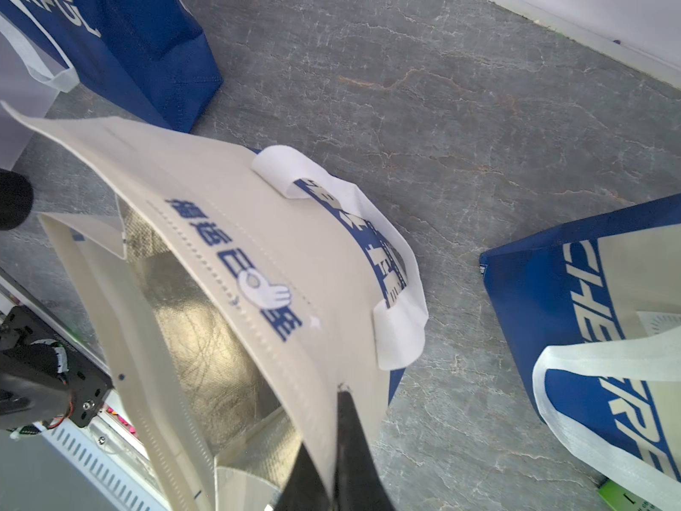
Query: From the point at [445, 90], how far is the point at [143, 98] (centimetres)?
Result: Straight line: 39.4 centimeters.
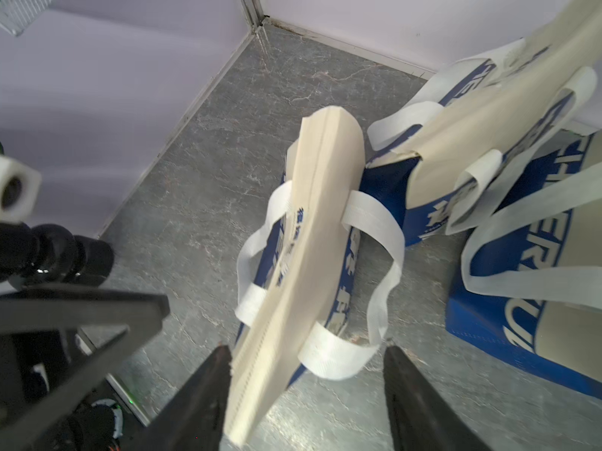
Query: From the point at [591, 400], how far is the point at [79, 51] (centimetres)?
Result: Straight line: 84.2 centimeters.
